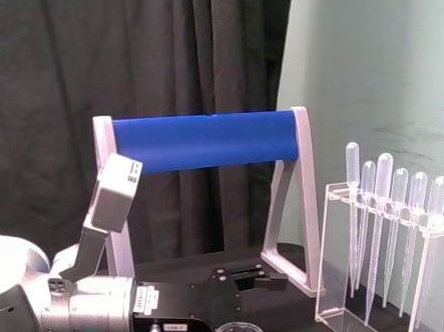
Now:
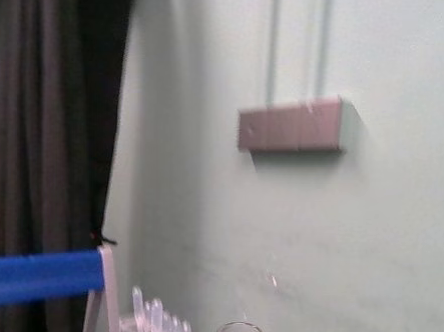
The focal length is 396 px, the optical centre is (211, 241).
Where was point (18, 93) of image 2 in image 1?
out of view
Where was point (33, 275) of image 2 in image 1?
[218, 137]
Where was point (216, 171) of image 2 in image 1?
[436, 8]
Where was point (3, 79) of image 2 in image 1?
out of view
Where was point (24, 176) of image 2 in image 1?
[192, 54]
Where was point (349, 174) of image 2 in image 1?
out of view
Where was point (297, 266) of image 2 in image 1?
out of view
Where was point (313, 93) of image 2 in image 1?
out of view
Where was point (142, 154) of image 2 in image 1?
[320, 20]
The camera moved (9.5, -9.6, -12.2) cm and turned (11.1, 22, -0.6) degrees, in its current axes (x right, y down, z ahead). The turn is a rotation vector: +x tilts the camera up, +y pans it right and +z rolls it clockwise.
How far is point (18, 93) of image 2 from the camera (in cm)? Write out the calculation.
Same point in image 1: out of view, so can't triangulate
Depth by eye ≈ 103.9 cm
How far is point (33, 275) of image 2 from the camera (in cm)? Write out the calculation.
Same point in image 1: (218, 137)
Lens distortion: small
Corrected for the turn = (218, 137) rotated by (-11.1, -22, 0.6) degrees = (62, 212)
Shift in y = 212 − 275 = -63 px
Pixels from centre = 212 − 241 = -29 px
Depth = (focal length × move down − pixels from centre × move ahead) ÷ shift = (396 × (-9.6) − (-29) × (-12.2)) ÷ (-63) = (-3801.6 − 353.8) ÷ (-63) = -4155.4 ÷ (-63) = 66.0 cm
